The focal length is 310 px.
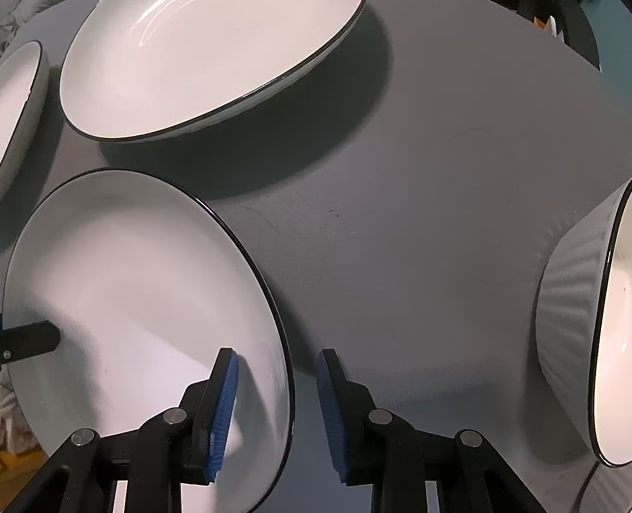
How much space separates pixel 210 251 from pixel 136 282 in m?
0.04

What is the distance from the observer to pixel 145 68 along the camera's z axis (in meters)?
0.13

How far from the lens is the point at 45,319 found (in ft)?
0.36

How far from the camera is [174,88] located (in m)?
0.13

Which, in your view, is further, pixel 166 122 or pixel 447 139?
pixel 447 139

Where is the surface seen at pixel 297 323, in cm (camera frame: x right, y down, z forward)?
(-0.8, 2.9, 13.3)

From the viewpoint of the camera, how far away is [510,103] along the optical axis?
0.429 ft

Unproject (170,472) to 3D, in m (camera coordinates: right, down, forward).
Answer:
(-0.029, 0.045, 0.047)

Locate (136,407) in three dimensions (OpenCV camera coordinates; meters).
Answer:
(-0.085, 0.072, 0.116)

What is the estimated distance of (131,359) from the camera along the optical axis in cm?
11.8

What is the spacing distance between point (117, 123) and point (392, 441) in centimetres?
16.6

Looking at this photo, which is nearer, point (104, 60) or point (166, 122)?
point (166, 122)

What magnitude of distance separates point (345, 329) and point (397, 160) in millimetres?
80

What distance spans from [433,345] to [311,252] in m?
0.07

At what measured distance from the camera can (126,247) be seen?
11.0cm

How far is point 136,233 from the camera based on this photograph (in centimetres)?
10.8

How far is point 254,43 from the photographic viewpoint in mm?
132

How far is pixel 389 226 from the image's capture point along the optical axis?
0.435ft

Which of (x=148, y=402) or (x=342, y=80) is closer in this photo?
(x=148, y=402)

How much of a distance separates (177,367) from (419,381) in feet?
0.35

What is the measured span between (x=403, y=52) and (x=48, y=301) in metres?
0.23
